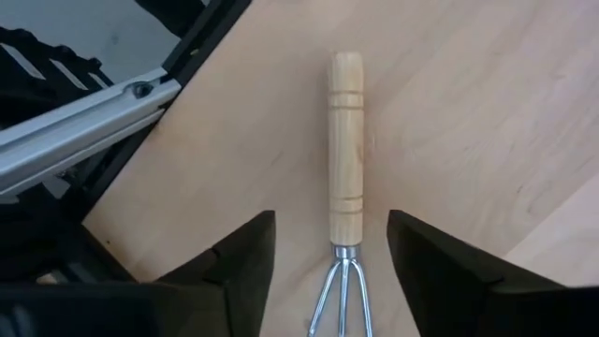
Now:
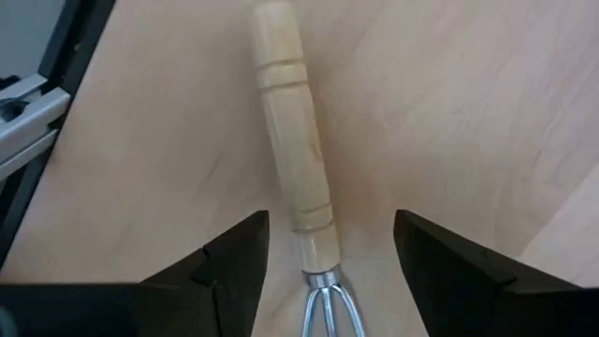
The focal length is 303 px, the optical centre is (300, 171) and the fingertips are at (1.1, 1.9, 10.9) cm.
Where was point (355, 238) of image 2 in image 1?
[375, 226]
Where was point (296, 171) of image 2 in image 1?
[342, 168]
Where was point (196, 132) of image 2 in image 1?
[268, 130]
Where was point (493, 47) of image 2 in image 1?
[499, 105]
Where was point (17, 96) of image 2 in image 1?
[147, 81]
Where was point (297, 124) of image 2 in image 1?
[350, 135]
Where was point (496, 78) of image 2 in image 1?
[497, 128]
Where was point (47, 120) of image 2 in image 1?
[159, 102]
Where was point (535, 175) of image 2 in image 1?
[516, 204]
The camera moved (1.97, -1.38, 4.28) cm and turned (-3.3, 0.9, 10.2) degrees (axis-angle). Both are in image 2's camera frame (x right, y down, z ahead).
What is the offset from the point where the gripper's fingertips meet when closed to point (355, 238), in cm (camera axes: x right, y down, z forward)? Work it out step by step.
Match in image 1: (375, 226)
Lens distortion: small
Corrected for the turn = (375, 226) rotated by (3.3, -0.9, -10.2) degrees = (376, 195)
Shift in y = 195 - 238 = -43 px
Pixels from centre = 195 - 171 = 24 px
Depth = (focal length · move down - pixels from centre · move ahead) / shift = (303 · (-1.38) - 24 · 4.28) / (-43) = (-418.14 - 102.72) / (-43) = -520.86 / (-43) = 12.1 cm
Right of the camera = (x - centre x) · depth / focal length = (355 - 300) · 12.1 / 303 = 2.2 cm
Down from the camera = (y - centre y) · depth / focal length = (238 - 171) · 12.1 / 303 = 2.7 cm
Offset = (right, down, depth) - fingertips = (2.2, 2.7, 12.1) - (1.1, 1.9, 10.9) = (1.1, 0.8, 1.2) cm
Between the fingers? maybe
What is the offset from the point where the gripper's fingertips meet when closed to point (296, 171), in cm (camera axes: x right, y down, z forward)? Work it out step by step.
Match in image 1: (342, 168)
Lens distortion: small
Corrected for the turn = (342, 168) rotated by (3.3, -0.9, -10.2) degrees = (335, 144)
Shift in x = 335 - 296 = 39 px
Pixels from centre = 335 - 300 = 35 px
Depth = (focal length · move right - pixels from centre · move ahead) / shift = (303 · 1.97 - 35 · 4.28) / 39 = (596.91 - 149.8) / 39 = 447.11 / 39 = 11.5 cm
Right of the camera = (x - centre x) · depth / focal length = (296 - 300) · 11.5 / 303 = -0.2 cm
Down from the camera = (y - centre y) · depth / focal length = (171 - 171) · 11.5 / 303 = 0.0 cm
Offset = (right, down, depth) - fingertips = (-0.2, 0.0, 11.5) - (1.1, 1.9, 10.9) = (-1.3, -1.9, 0.6) cm
Between the fingers? maybe
